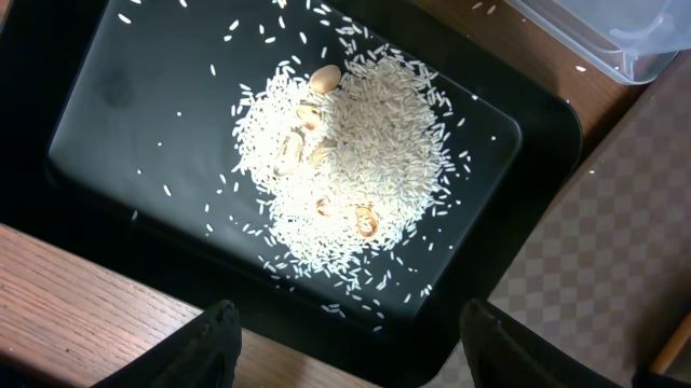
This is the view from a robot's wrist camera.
The gripper needs to line up with the black tray at (x=143, y=82); what side-to-side move does that take?
Left by 4.5 inches.
How much do I need to move up or down, in my own frame, to center the gripper on the black tray at (x=143, y=82)?
Up by 1.7 inches.
